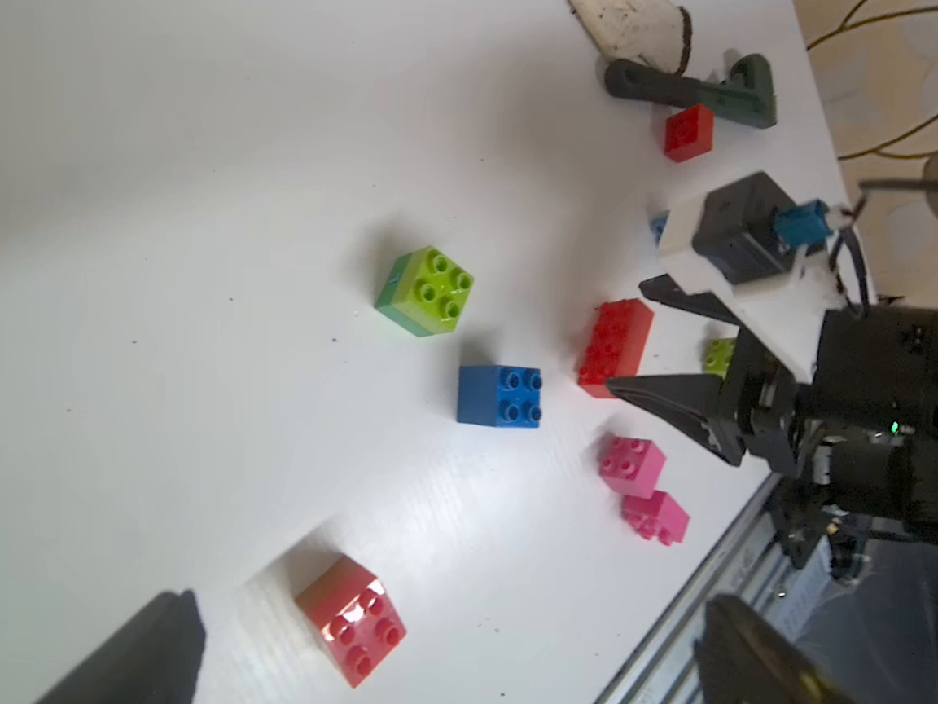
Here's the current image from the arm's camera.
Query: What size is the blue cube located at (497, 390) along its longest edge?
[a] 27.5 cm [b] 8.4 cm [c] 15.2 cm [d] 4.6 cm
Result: [d] 4.6 cm
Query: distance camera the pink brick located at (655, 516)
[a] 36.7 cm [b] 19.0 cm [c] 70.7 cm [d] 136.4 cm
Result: [a] 36.7 cm
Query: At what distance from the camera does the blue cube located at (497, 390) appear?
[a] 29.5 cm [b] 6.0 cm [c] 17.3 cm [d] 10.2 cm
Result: [a] 29.5 cm
